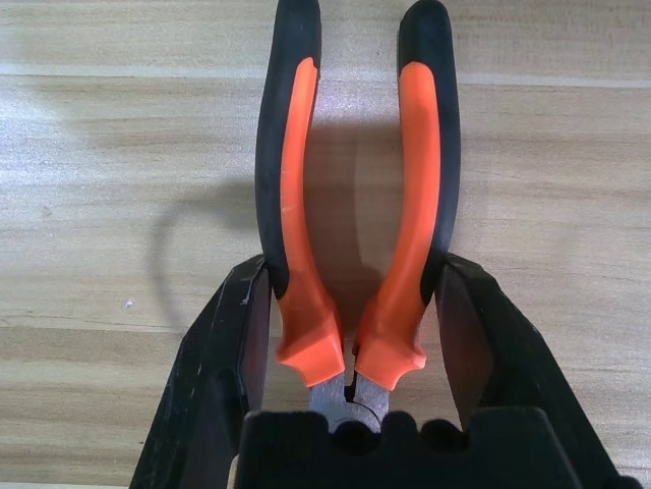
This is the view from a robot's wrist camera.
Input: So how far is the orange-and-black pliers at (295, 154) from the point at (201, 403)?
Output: 6.3 centimeters.
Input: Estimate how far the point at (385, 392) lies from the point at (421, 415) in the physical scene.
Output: 2.7 centimeters.
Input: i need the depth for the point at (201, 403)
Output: 7.1 centimeters.
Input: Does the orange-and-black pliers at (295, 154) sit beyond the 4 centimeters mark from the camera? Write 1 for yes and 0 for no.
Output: 1
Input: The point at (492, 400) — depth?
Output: 8.3 centimeters.
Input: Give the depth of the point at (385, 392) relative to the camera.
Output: 11.0 centimeters.
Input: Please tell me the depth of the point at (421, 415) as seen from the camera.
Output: 12.8 centimeters.
